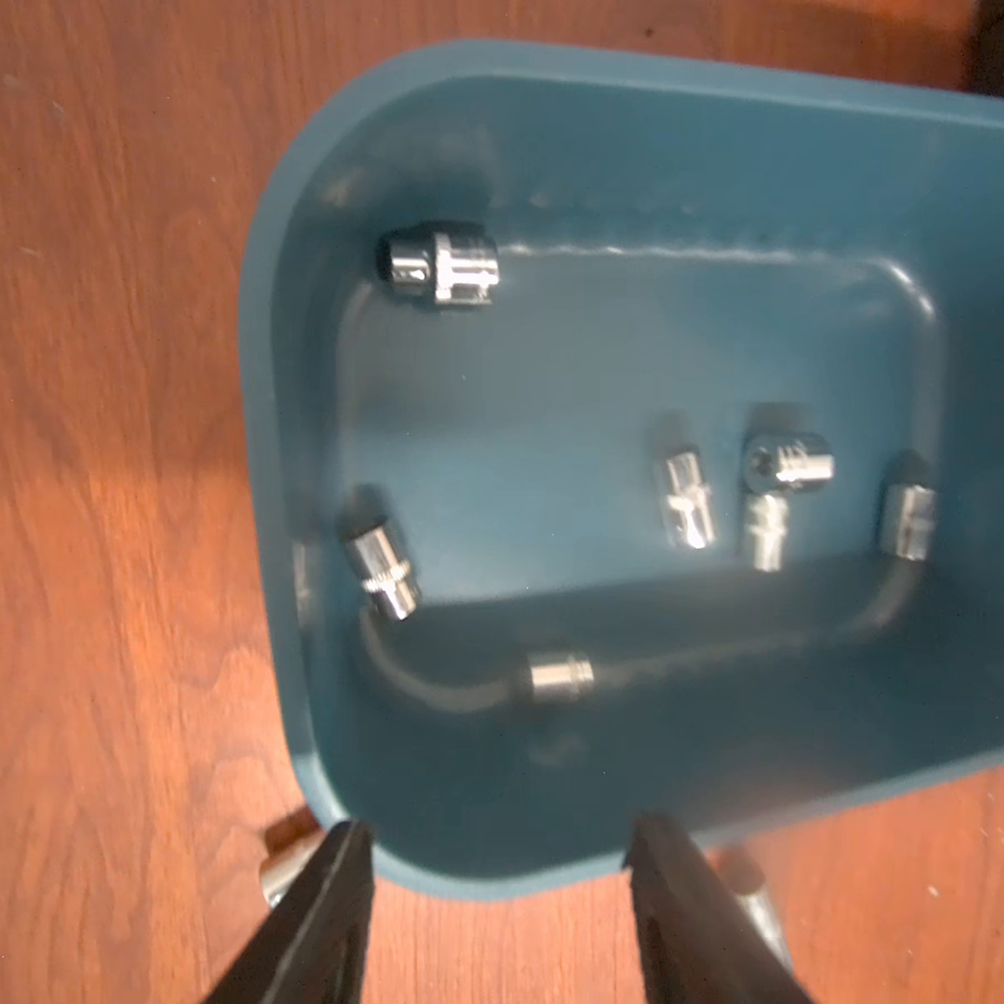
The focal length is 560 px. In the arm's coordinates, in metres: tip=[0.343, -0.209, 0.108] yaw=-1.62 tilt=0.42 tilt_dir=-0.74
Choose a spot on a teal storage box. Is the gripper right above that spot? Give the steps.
Teal storage box: at (271, 346)
Going straight down, the gripper lands at: (432, 630)
Offset right in the image ~ -0.036 m
Offset up in the image ~ 0.076 m
Image right, in the arm's axes = (cos(yaw), sin(yaw)) = (cos(-1.62), sin(-1.62)) = (-0.049, -0.999)
Image up, in the arm's axes = (-sin(yaw), cos(yaw)) = (0.999, -0.049)
Move = offset right * image right + offset up * image up = -0.036 * (-0.049, -0.999) + 0.076 * (0.999, -0.049) = (0.078, 0.032) m
Target = tip + move = (0.343, -0.209) + (0.078, 0.032) = (0.421, -0.177) m
Length of the move = sqrt(0.078**2 + 0.032**2) = 0.084 m
Lined up (within 0.02 m)? 0.084 >= 0.02, so no
